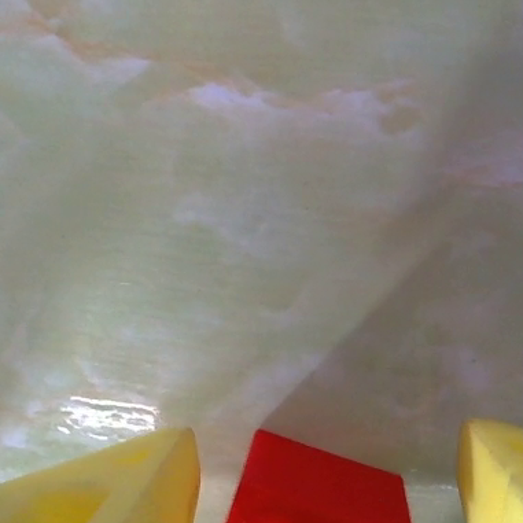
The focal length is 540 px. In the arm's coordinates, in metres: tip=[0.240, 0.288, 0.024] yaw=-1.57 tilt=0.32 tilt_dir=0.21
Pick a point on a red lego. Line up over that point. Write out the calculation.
Red lego: at (310, 507)
Spot straight below the gripper: (330, 416)
Error right in the image ≈ -0.003 m
Error up in the image ≈ -0.008 m
Image right, in the arm's axes = (cos(yaw), sin(yaw)) = (cos(-1.57), sin(-1.57)) = (0.001, -1.000)
Image up, in the arm's axes = (-sin(yaw), cos(yaw)) = (1.000, 0.001)
Move = error right * image right + error up * image up = -0.003 * (0.001, -1.000) + (-0.008) * (1.000, 0.001) = (-0.008, 0.003) m
New position = tip + move = (0.240, 0.288) + (-0.008, 0.003) = (0.232, 0.291) m
Length of the move = sqrt((-0.008)^2 + 0.003^2) = 0.009 m
Lined up before moving (within 0.02 m)? 0.009 < 0.02, so yes
